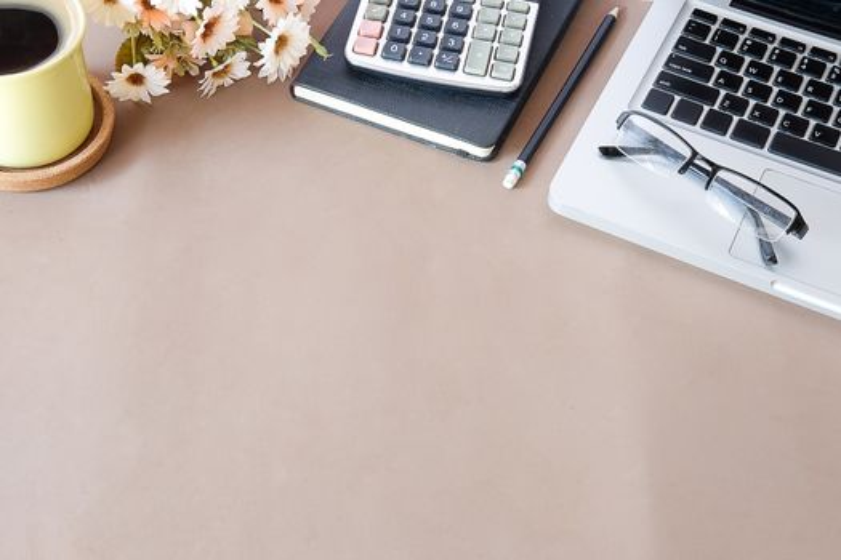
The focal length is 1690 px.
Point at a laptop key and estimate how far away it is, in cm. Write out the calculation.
Location: (688, 88)
Endpoints: (657, 77), (716, 98)
Apparent size = sqrt((716 - 657)**2 + (98 - 77)**2) = 63 px
Actual size ~ 4.1 cm
Distance from the camera = focal length * actual size / apparent size = 1690 * 4.1 / 63 = 110.0 cm
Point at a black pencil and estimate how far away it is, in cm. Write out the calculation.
Location: (561, 100)
Endpoints: (507, 188), (617, 7)
Apparent size = sqrt((617 - 507)**2 + (188 - 7)**2) = 212 px
Actual size ~ 13.8 cm
Distance from the camera = focal length * actual size / apparent size = 1690 * 13.8 / 212 = 110.0 cm
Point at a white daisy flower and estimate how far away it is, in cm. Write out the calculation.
Location: (284, 48)
Endpoints: (266, 77), (300, 18)
Apparent size = sqrt((300 - 266)**2 + (77 - 18)**2) = 68 px
Actual size ~ 4.4 cm
Distance from the camera = focal length * actual size / apparent size = 1690 * 4.4 / 68 = 109.4 cm
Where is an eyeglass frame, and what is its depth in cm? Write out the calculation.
Location: (716, 168)
Endpoints: (623, 111), (808, 228)
Apparent size = sqrt((808 - 623)**2 + (228 - 111)**2) = 219 px
Actual size ~ 13.4 cm
Distance from the camera = focal length * actual size / apparent size = 1690 * 13.4 / 219 = 103.4 cm
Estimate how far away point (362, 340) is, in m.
1.026
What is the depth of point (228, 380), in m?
1.009
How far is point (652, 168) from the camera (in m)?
1.080
